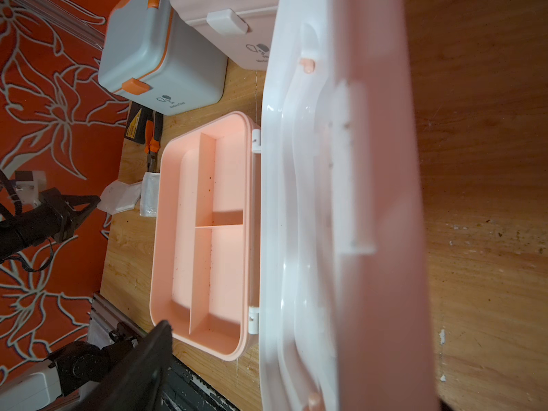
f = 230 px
the peach tray at column 206, row 261 left-right relation to gripper ... left
the peach tray at column 206, row 261 offset from fingertips along pointing direction ... 14 cm
